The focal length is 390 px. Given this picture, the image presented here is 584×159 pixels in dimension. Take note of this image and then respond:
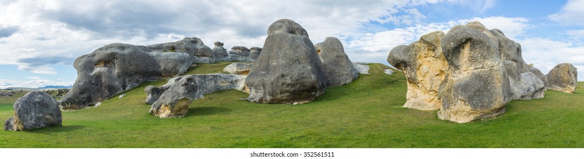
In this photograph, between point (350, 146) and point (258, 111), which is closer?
point (350, 146)

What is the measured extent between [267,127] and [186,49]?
3517 cm

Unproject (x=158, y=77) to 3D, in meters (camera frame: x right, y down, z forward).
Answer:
(-14.97, -0.19, 43.37)

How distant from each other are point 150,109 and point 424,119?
18.3 metres

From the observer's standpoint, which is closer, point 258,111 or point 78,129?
point 78,129

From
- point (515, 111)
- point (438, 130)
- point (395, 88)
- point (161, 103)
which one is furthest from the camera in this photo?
point (395, 88)

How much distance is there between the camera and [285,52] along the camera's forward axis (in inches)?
1273

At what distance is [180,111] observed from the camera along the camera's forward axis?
2612 centimetres

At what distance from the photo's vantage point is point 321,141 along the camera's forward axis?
1614 cm

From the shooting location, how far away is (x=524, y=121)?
19.4 meters

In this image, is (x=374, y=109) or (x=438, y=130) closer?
(x=438, y=130)

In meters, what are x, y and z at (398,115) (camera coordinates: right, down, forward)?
(6.52, 2.21, 23.78)

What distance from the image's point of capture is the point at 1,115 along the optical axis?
28153 millimetres

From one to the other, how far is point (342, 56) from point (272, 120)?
20.2m

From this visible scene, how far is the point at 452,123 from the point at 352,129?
18.3 feet

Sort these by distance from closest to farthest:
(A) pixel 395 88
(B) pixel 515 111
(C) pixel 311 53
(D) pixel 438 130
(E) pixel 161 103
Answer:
(D) pixel 438 130
(B) pixel 515 111
(E) pixel 161 103
(C) pixel 311 53
(A) pixel 395 88

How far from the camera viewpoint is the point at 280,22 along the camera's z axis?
1758 inches

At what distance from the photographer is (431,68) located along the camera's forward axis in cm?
2566

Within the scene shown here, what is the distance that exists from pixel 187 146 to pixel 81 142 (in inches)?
199

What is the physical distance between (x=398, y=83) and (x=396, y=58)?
14.2 m

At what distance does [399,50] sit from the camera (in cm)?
2786

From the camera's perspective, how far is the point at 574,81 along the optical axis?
1630 inches

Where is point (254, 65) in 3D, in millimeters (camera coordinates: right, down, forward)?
(-3299, -1259, 34063)
